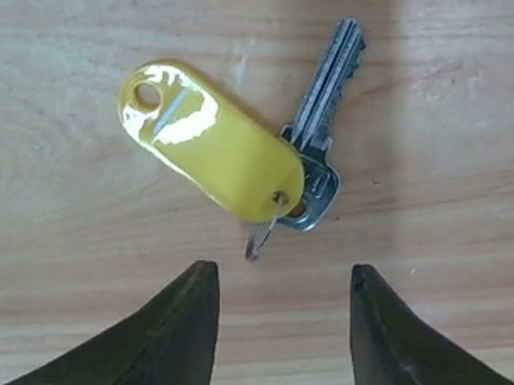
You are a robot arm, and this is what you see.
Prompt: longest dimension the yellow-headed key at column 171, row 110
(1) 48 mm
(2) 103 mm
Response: (1) 48 mm

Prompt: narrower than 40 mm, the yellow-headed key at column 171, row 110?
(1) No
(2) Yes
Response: (2) Yes

